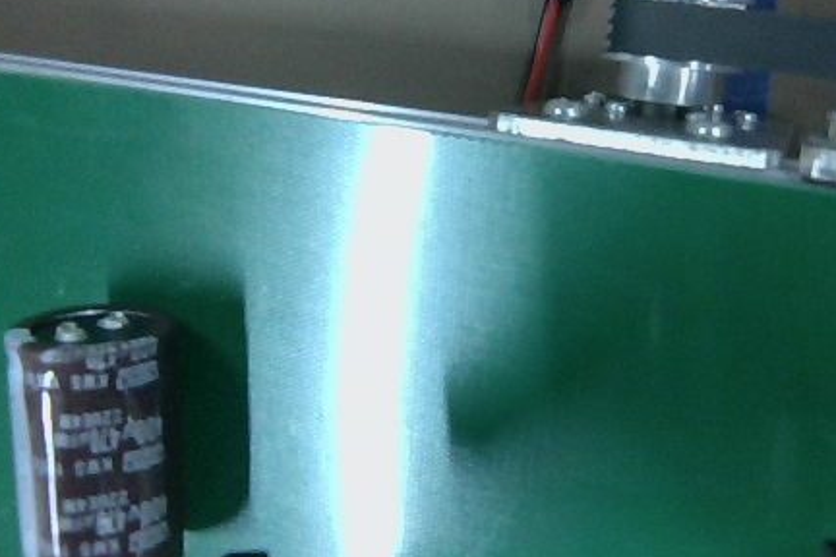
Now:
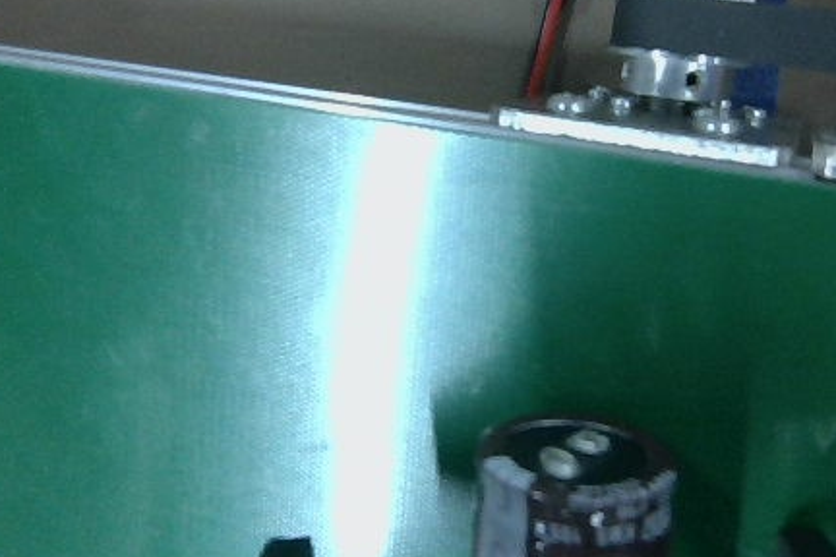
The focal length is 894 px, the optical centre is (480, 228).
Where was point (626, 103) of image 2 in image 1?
[620, 108]
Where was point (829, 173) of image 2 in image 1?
[816, 174]
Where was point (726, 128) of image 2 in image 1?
[717, 132]
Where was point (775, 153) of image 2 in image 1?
[764, 156]
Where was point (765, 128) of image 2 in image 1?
[755, 132]
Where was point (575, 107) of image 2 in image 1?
[571, 112]
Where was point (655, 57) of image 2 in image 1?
[648, 63]
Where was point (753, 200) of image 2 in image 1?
[743, 201]
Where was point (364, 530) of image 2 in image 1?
[367, 526]
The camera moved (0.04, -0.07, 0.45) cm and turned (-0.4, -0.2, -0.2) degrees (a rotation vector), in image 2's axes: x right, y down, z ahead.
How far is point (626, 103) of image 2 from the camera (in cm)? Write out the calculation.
Same point in image 1: (620, 108)
Lens distortion: small
With the camera's turn undone = (620, 108) rotated by (0.4, 0.2, 0.2) degrees = (624, 102)
Shift in x = 624 − 626 = -2 px, too small to triangulate
Estimated depth ≈ 15.5 cm
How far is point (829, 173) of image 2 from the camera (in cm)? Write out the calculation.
Same point in image 1: (816, 174)
Lens distortion: small
With the camera's turn undone = (816, 174) rotated by (0.4, 0.2, 0.2) degrees = (820, 169)
Shift in x = 820 − 829 = -9 px, too small to triangulate
Estimated depth ≈ 13.4 cm
